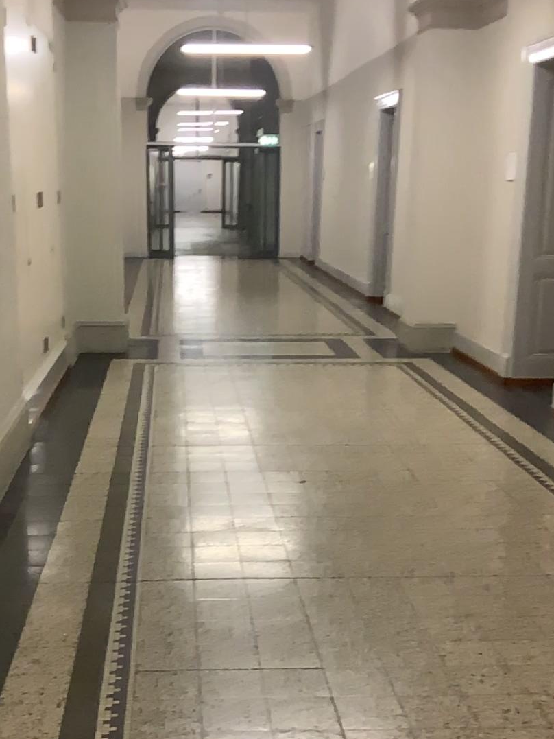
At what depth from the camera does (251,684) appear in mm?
3314

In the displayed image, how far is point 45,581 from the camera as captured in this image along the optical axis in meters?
4.12

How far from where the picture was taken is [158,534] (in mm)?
4656

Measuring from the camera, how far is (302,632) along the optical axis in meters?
3.71

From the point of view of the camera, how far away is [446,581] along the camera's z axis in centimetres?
420
